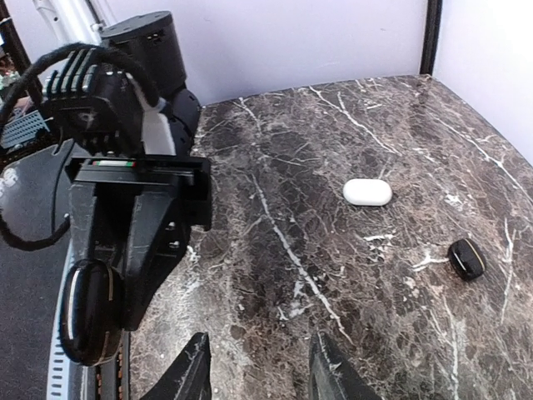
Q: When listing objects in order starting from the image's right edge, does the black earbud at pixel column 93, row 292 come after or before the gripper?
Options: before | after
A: after
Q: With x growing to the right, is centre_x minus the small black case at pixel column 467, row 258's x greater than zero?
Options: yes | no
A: no
